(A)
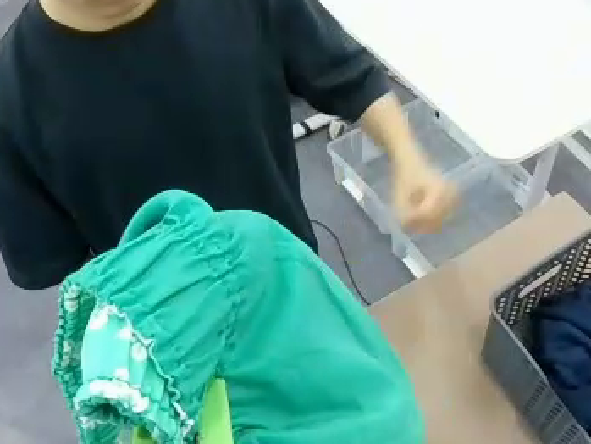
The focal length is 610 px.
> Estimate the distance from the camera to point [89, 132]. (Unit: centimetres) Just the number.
60.6
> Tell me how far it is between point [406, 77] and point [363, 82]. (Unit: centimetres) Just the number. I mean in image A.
45.5
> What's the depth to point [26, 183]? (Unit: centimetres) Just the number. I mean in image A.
63.4
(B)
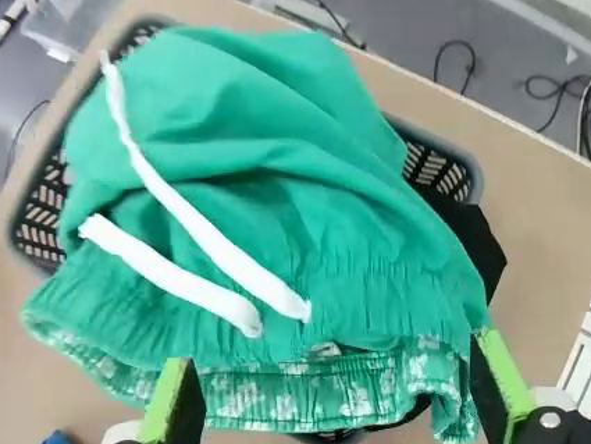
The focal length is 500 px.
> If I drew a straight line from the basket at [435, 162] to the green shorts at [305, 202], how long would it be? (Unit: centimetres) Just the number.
15.4
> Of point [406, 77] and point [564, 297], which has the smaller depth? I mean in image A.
point [564, 297]
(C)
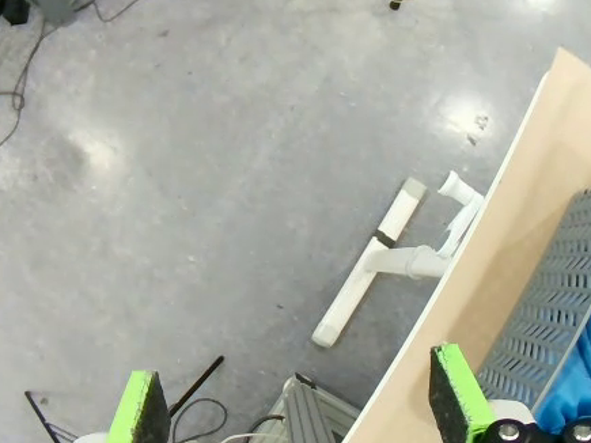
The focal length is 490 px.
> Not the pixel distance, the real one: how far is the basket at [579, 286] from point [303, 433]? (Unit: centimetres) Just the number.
63.5
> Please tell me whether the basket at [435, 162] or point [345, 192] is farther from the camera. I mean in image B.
basket at [435, 162]
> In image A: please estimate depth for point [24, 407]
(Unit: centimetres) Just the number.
172.2
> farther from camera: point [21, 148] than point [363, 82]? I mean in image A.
No
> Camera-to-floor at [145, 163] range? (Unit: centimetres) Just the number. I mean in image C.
129.8
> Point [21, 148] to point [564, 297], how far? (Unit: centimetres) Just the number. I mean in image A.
68.3
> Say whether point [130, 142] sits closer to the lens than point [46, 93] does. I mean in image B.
Yes
